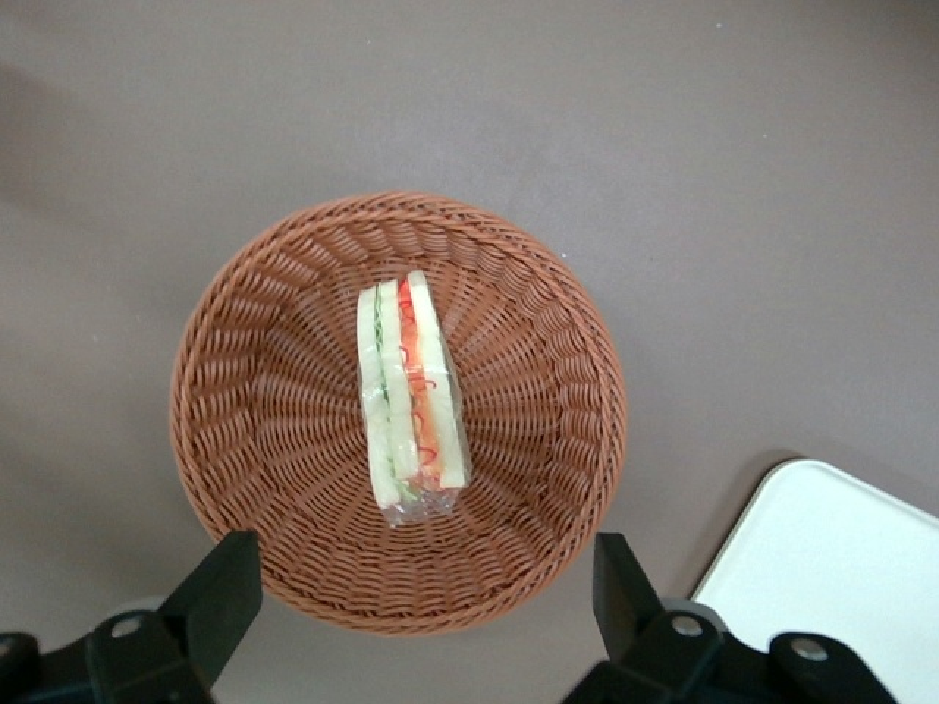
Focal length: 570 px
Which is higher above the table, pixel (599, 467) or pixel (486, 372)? Pixel (599, 467) is higher.
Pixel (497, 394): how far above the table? It's 0.018 m up.
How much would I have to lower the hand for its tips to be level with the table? The tips are 0.254 m up.
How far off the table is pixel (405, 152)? Its height is 0.000 m.
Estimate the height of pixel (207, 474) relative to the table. It's 0.047 m up.
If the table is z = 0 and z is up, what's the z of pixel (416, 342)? It's 0.077 m up.
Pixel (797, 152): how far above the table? It's 0.000 m up.
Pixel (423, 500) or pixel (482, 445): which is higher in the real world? It's pixel (423, 500).
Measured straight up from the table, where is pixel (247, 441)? It's 0.017 m up.
